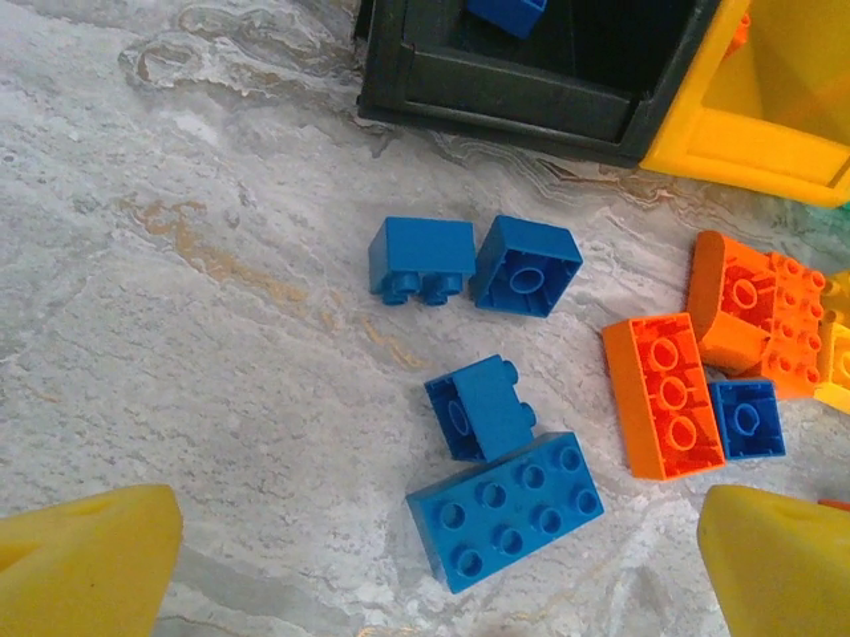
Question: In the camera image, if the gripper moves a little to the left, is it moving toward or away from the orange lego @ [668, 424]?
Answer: away from

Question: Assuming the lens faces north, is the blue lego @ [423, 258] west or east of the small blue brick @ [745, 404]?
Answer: west

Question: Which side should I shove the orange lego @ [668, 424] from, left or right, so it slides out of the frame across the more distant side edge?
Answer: right

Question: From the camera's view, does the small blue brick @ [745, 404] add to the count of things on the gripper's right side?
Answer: yes

